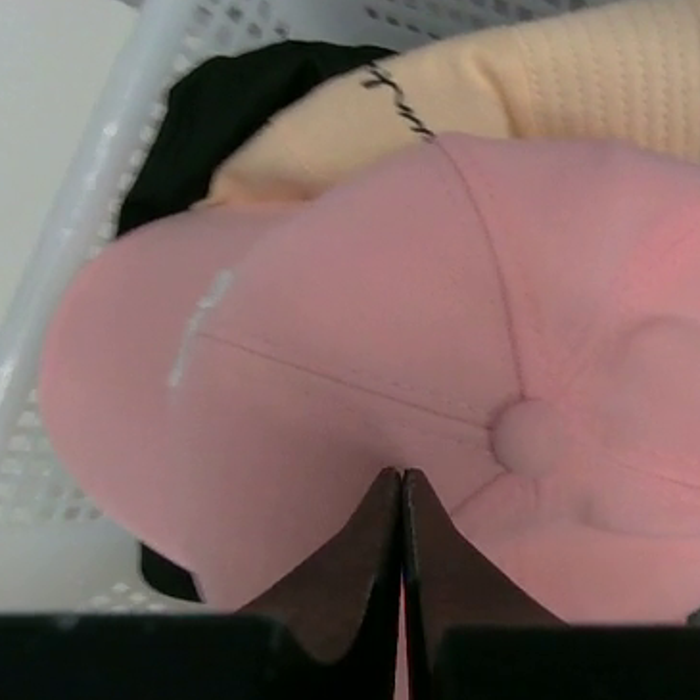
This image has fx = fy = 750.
If the cream hat @ (557,85) were pushed to the right in the image, would it end up nearer the photo's centre? no
If a crop box centered on the black hat @ (252,91) were slid until it was centered on the pink cap @ (557,313), would it slide right or left? right
If the cream hat @ (557,85)'s image x-coordinate (increasing rightward) were mistakenly reported using the black hat @ (252,91)'s, would the value be too small or too large? too small
If you covered the half of the photo that does show the pink cap @ (557,313), which half would stay visible, left or right? left
Suppose the image is a map with north at the bottom. Is the black hat @ (252,91) north of the pink cap @ (557,313)? no
